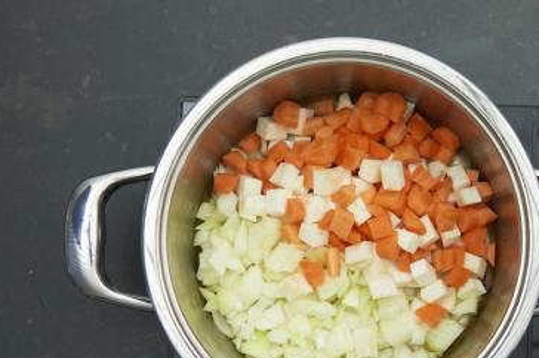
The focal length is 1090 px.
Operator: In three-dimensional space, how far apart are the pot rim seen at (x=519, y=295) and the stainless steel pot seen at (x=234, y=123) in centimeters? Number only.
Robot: 22.4
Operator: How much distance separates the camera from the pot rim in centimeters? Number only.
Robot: 69.2
